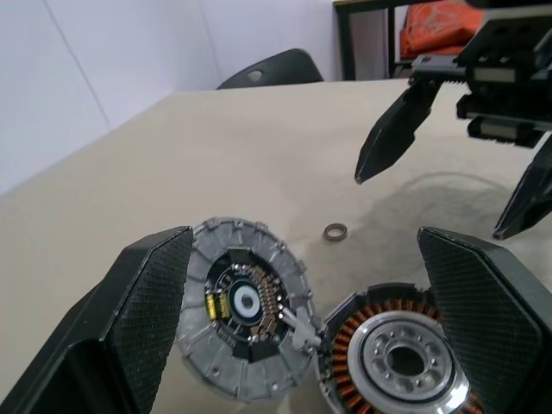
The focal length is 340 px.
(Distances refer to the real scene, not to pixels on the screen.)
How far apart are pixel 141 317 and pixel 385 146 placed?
17.5 centimetres

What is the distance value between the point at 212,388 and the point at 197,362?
0.035ft

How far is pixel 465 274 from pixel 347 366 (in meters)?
0.103

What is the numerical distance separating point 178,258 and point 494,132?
0.605 feet

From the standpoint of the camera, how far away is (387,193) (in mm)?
313

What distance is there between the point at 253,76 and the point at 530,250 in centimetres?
86.8

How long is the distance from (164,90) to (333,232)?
25.11 inches

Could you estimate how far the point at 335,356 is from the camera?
16.8cm

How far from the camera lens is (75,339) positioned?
5.7 cm

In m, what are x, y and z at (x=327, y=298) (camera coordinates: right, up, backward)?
(0.035, -0.061, -0.231)

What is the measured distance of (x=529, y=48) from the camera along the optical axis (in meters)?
0.152

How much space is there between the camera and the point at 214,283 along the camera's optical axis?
0.482 ft

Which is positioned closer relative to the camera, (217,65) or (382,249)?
(382,249)

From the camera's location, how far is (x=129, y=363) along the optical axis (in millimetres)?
63

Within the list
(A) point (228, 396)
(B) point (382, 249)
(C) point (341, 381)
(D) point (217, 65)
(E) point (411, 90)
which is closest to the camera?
(A) point (228, 396)

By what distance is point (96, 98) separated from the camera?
0.631 metres

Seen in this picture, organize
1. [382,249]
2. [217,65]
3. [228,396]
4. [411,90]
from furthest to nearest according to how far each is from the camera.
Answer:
[217,65] > [382,249] > [411,90] > [228,396]

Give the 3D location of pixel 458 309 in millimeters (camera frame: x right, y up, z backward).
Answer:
(44, -25, -82)

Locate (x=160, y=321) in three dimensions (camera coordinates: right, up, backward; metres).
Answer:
(-0.026, -0.026, -0.078)

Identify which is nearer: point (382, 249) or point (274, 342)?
point (274, 342)

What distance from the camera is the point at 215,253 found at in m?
0.152

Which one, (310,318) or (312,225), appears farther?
(312,225)

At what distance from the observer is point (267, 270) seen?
0.173 meters
